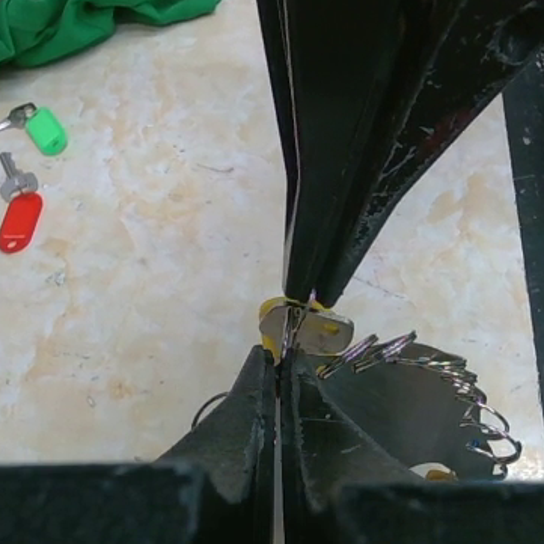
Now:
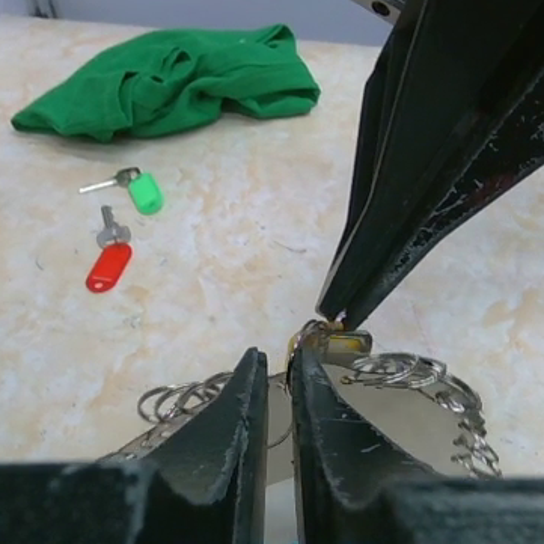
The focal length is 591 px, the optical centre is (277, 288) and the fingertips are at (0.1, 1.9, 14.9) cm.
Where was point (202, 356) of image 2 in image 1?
[139, 304]
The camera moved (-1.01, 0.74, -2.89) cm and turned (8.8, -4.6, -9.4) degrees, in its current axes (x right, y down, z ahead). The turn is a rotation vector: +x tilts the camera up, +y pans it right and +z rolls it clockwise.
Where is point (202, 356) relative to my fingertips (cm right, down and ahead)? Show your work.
In image 1: (139, 304)
Lens distortion: small
With the camera's turn undone = (139, 304) rotated by (-8.8, 4.6, 9.4) degrees = (178, 376)
Disparity in x = 178 - 202 = -24 px
Pixels from centre = 178 - 277 = -99 px
Depth = (focal length * move right - pixels from centre * move ahead) / disparity = (591 * (-1.01) - (-99) * (-2.89)) / (-24) = (-596.91 - 286.11) / (-24) = -883.02 / (-24) = 36.8 cm
Right of the camera = (x - centre x) * depth / focal length = (202 - 277) * 36.8 / 591 = -4.7 cm
Down from the camera = (y - centre y) * depth / focal length = (356 - 288) * 36.8 / 591 = 4.2 cm
Offset = (right, down, depth) - fingertips = (-4.7, 4.2, 36.8) - (0.1, 1.9, 14.9) = (-4.8, 2.3, 21.9) cm
Would closing now pinch that exact spot? no
